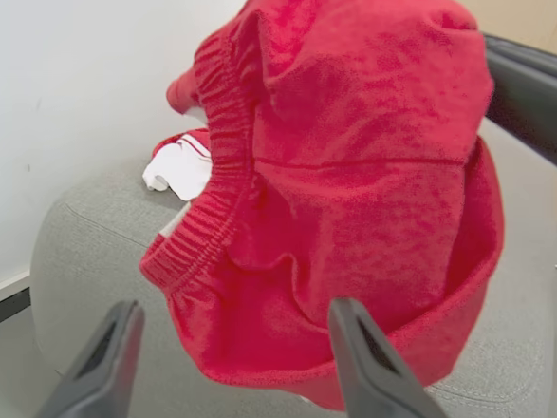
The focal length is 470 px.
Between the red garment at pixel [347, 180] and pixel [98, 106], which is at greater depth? That's pixel [98, 106].
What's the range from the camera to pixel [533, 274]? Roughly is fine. It's roughly 531 mm from the lens.
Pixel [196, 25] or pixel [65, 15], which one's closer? Pixel [65, 15] is in front.
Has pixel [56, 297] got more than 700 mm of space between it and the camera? no
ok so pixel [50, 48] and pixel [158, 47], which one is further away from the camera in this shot I think pixel [158, 47].
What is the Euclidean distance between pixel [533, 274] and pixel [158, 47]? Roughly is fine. They're about 725 mm apart.
